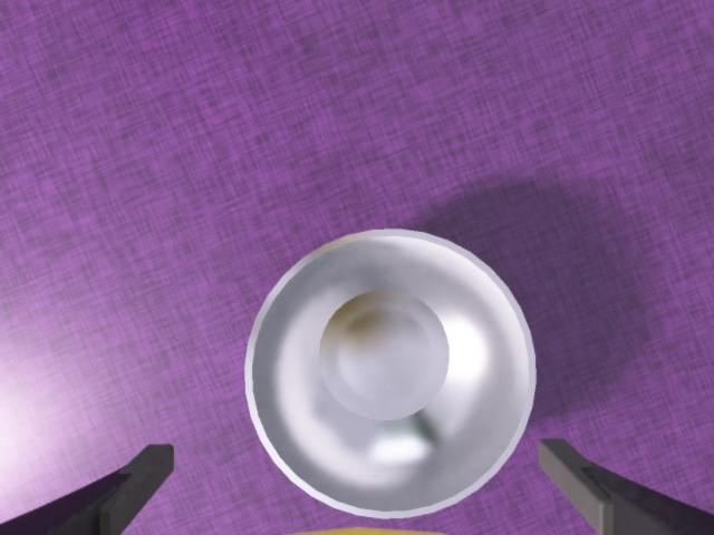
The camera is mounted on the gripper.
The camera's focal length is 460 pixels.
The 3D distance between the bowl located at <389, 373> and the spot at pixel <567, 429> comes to 9 cm.
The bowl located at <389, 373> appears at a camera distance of 22 cm.
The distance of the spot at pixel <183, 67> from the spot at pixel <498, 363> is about 21 cm.
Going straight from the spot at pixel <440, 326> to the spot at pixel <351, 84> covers 13 cm.
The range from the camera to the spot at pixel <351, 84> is 23 cm.
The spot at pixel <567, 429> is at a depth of 23 cm.
